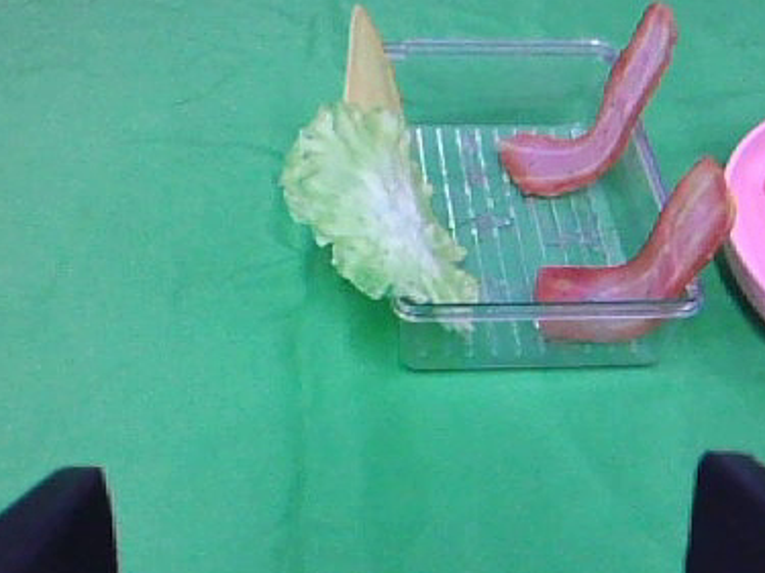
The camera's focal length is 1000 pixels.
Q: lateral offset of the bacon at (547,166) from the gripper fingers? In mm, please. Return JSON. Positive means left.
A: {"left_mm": -89}
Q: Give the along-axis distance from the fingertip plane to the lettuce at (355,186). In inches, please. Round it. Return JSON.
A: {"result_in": 13}
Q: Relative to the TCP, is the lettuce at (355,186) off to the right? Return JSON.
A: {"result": false}
